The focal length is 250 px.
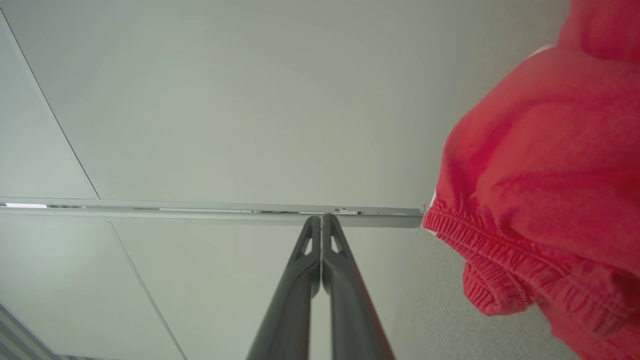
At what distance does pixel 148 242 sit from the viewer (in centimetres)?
90.9

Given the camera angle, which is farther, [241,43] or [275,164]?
[275,164]

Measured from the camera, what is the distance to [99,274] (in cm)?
100.6

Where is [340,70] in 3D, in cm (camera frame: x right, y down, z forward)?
(4.8, -31.2, 59.5)

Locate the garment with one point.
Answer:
(540, 174)

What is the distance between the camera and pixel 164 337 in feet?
3.910

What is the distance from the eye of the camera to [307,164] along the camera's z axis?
72.4 cm

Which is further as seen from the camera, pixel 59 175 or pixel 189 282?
pixel 189 282

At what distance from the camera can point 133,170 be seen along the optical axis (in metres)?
0.767

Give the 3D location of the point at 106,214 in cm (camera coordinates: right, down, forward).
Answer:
(-75.2, 5.4, 84.4)

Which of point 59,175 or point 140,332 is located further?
point 140,332

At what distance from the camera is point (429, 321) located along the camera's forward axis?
0.374 metres

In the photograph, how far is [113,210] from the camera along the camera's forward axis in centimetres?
83.9

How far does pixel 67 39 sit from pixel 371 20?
76.2 centimetres

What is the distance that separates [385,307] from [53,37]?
1.327m

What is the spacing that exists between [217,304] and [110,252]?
46.5 cm

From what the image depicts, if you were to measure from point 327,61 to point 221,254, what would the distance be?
73.1 cm

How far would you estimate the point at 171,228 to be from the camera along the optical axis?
0.868 m
